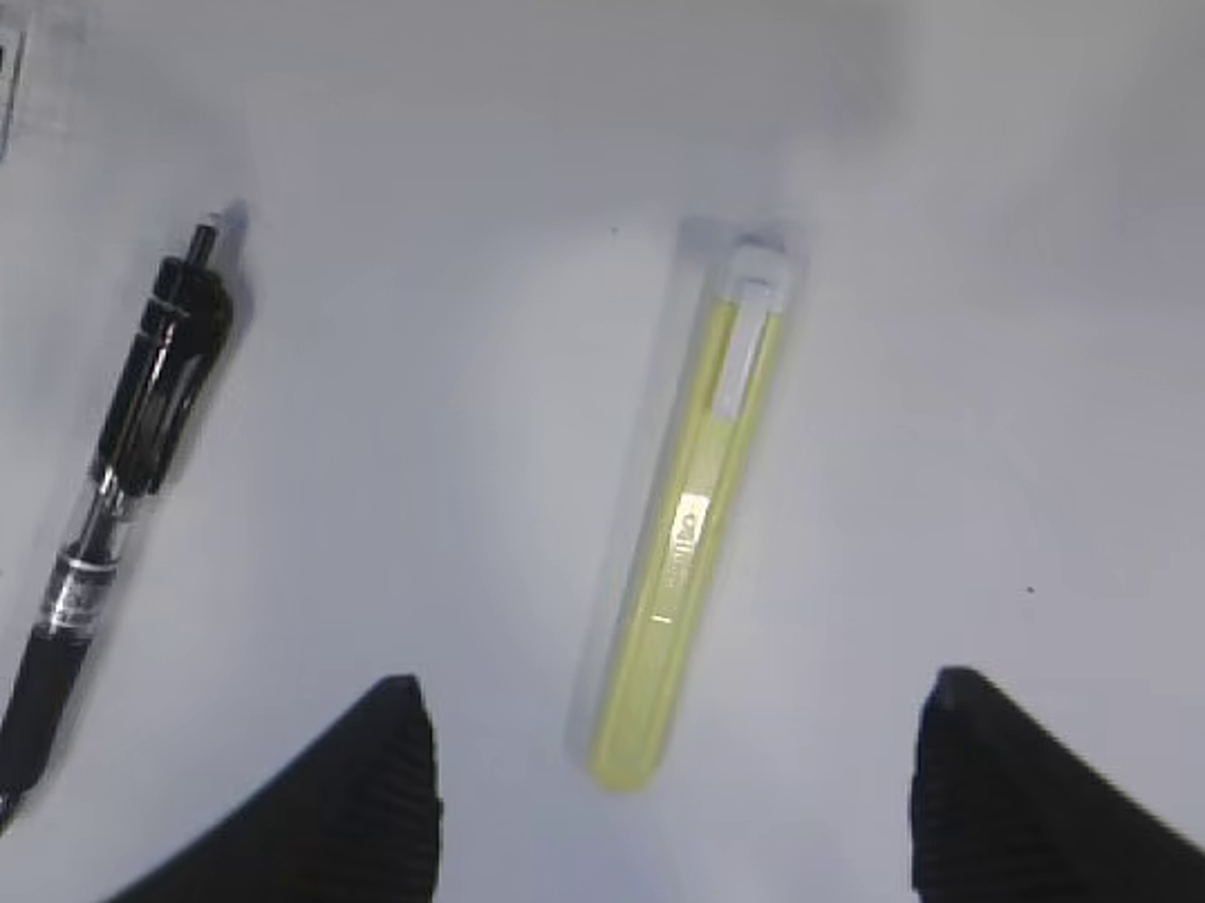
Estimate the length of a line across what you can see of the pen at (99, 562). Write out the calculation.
Actual span: about 14.2 cm
Endpoints: (3, 830), (217, 235)
Span in the image = sqrt((217 - 3)^2 + (830 - 235)^2) = 632 px
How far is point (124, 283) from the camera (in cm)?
22.8
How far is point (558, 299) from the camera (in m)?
0.234
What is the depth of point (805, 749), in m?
0.261
